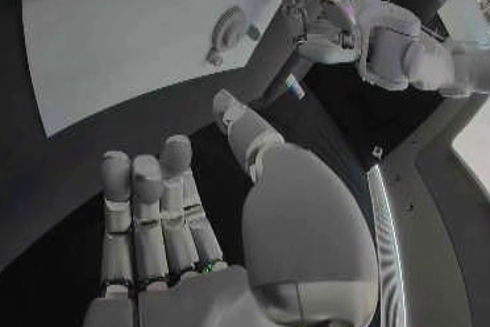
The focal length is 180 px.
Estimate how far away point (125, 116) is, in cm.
21.3
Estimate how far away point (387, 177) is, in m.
2.18
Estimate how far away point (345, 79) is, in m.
2.31
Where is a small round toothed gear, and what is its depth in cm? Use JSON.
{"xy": [232, 24], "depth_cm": 21.5}
